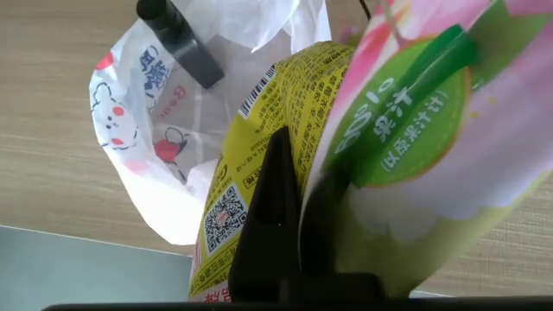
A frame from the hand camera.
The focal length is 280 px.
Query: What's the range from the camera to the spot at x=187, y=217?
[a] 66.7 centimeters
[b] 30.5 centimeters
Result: [b]
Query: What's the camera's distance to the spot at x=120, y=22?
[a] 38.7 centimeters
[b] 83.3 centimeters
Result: [a]
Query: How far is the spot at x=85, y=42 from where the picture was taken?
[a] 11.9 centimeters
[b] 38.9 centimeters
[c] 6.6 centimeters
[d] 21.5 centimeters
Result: [b]
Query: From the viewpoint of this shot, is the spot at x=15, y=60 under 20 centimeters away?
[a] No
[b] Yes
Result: [a]
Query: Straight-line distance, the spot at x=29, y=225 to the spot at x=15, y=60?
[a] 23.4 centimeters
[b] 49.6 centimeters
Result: [a]
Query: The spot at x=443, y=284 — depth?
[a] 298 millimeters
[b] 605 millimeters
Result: [a]
